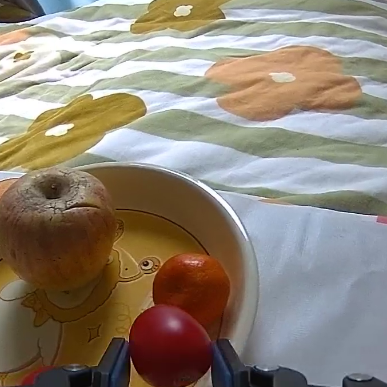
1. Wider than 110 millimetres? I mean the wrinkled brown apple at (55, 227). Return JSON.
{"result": false}
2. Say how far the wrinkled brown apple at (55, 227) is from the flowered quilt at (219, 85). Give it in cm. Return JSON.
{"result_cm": 60.5}
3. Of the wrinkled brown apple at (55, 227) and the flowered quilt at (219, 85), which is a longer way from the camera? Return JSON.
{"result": "flowered quilt"}
